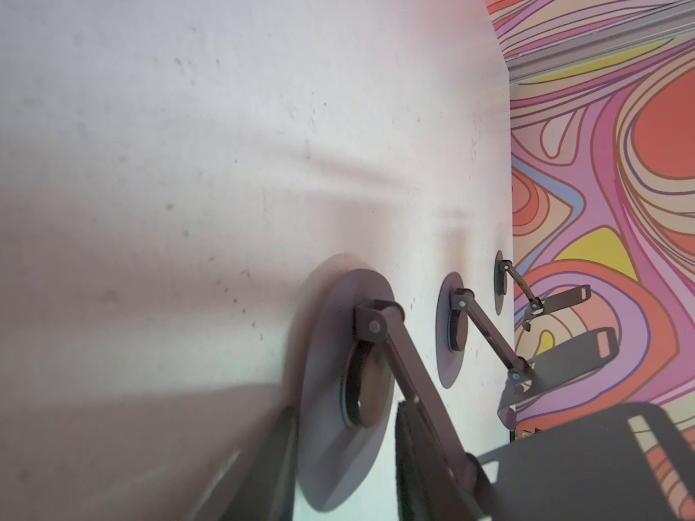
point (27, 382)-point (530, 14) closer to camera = point (27, 382)
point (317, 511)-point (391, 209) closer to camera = point (317, 511)
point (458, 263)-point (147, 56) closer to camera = point (147, 56)
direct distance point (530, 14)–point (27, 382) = 65cm
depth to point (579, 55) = 55cm
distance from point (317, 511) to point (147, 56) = 14cm
